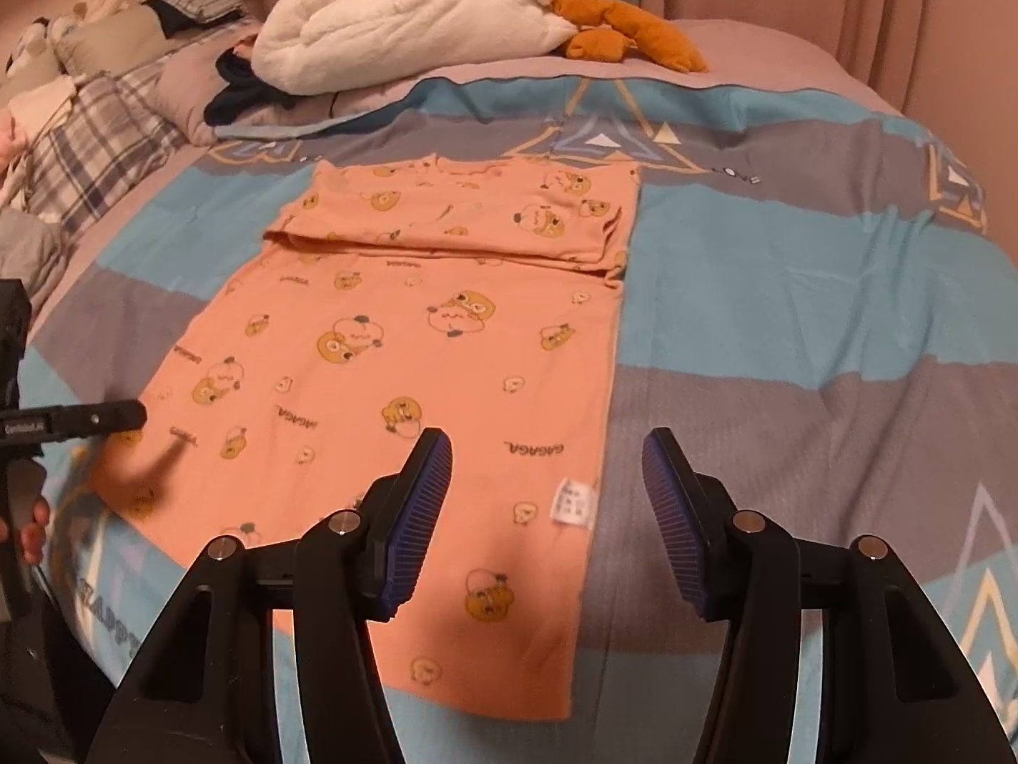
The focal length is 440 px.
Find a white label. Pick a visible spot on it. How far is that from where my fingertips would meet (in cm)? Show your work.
Where the fingertips would meet: pixel (556, 448), depth ~ 12.9 cm
White label: pixel (574, 503), depth ~ 20.1 cm
Ahead = object depth - fingertip depth = 20.1 - 12.9 = 7.2 cm
Right of the fingertips ~ 0.9 cm
Down from the fingertips ~ 4.9 cm
Straight-line distance = sqrt(ahead**2 + right**2 + down**2) = sqrt(7.2**2 + 0.9**2 + 4.9**2) = 8.8 cm
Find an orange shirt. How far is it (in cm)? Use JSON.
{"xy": [475, 212], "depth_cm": 39.4}
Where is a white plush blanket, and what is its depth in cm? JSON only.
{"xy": [410, 26], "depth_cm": 52.3}
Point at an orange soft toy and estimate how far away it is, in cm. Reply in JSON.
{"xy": [624, 35], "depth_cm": 64.9}
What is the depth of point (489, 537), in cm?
19.1
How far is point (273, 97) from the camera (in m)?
0.61
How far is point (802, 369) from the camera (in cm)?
26.2
